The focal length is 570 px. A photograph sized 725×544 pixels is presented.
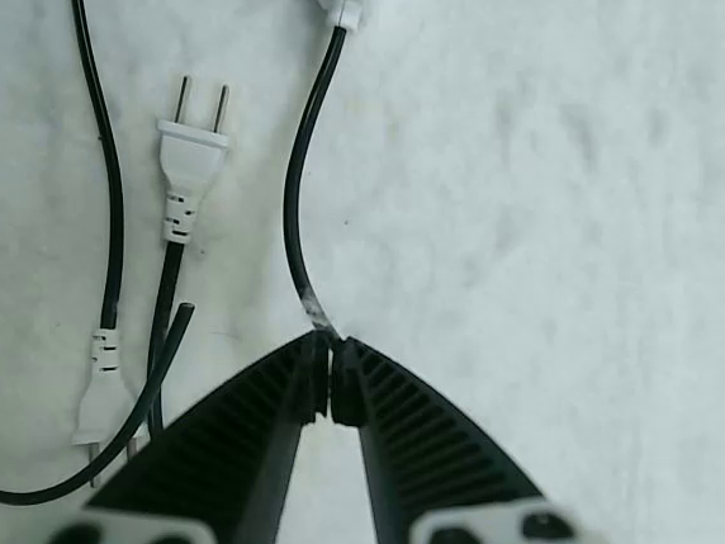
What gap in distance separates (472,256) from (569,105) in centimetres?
5.8

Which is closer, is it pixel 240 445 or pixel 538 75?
pixel 240 445

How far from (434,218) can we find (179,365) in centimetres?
10.1

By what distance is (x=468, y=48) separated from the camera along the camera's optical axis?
18.6 centimetres

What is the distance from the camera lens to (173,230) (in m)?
0.19

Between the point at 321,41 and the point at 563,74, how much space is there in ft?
0.26

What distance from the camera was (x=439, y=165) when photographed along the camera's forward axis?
0.19 metres

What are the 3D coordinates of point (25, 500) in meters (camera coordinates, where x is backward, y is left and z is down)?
(-0.200, 0.118, 0.080)

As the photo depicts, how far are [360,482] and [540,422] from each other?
6.5 centimetres

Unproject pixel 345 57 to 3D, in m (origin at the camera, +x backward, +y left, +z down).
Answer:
(-0.188, 0.006, -0.070)

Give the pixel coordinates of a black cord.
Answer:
[294, 211]

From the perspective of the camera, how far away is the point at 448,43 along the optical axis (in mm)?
187

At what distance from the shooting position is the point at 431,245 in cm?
19.2

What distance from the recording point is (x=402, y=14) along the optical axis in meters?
0.19

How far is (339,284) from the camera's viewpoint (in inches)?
7.64

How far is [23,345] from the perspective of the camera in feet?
0.66

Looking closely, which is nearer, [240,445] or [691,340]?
[240,445]
